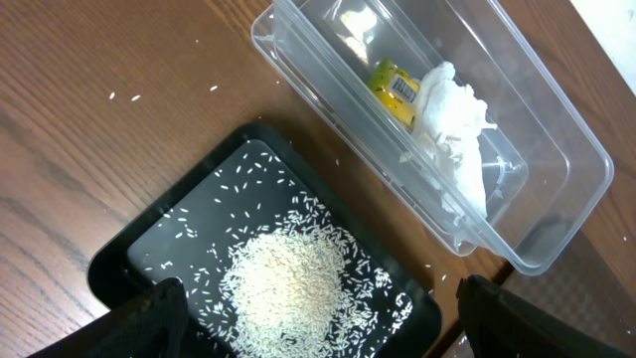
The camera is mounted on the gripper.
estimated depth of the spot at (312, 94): 12.5 inches.
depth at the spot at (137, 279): 11.0 inches.
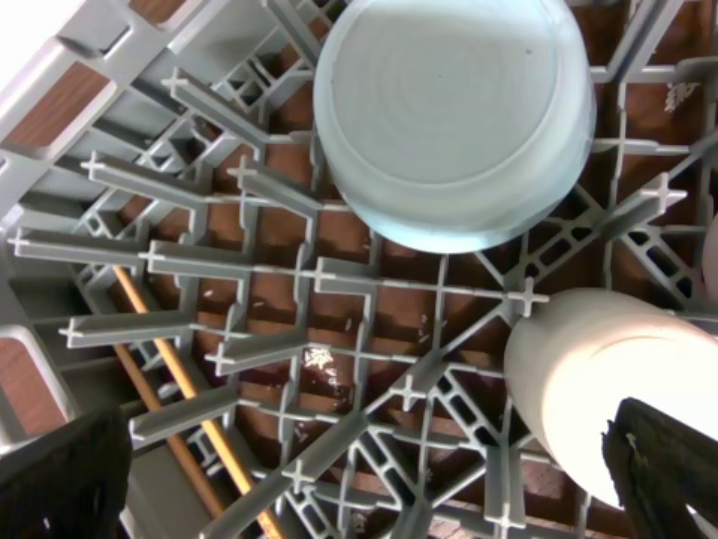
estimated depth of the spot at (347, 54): 7.1 inches.
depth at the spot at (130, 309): 12.0 inches.
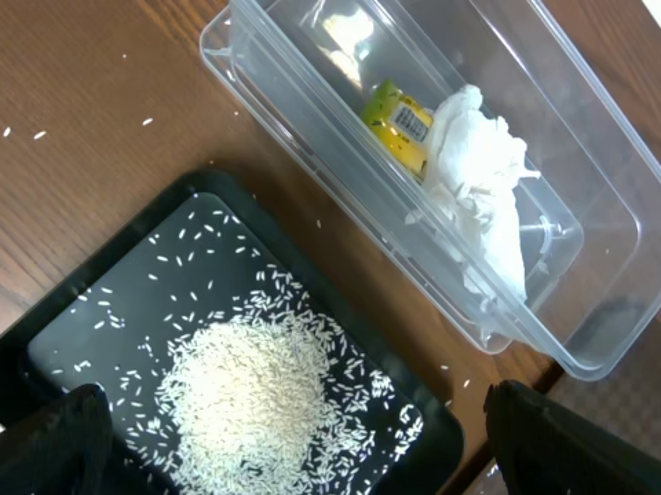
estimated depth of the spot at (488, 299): 11.8 inches.
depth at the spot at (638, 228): 12.9 inches.
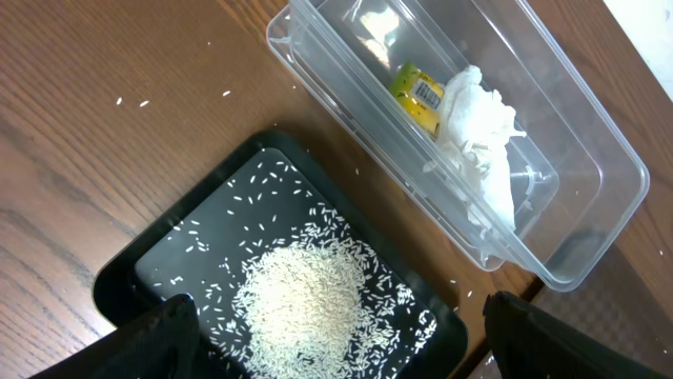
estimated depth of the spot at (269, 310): 12.0 inches.
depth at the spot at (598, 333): 15.7 inches.
